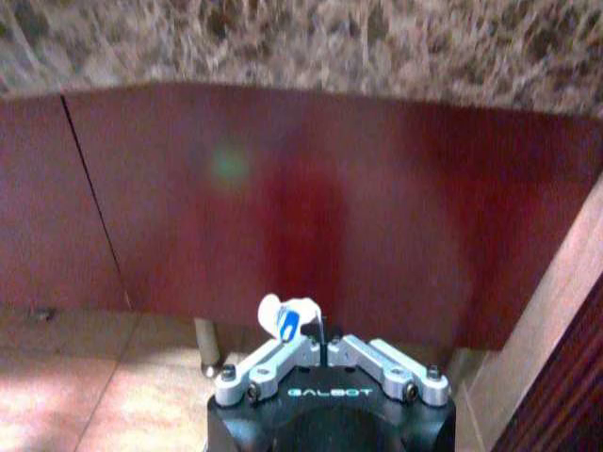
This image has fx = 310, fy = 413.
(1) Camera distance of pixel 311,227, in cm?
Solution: Approx. 49.4 centimetres
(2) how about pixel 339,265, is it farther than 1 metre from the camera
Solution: No
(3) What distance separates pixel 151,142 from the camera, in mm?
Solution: Approx. 444 millimetres
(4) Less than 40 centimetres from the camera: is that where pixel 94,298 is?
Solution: No
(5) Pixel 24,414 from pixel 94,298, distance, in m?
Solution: Approx. 0.355 metres
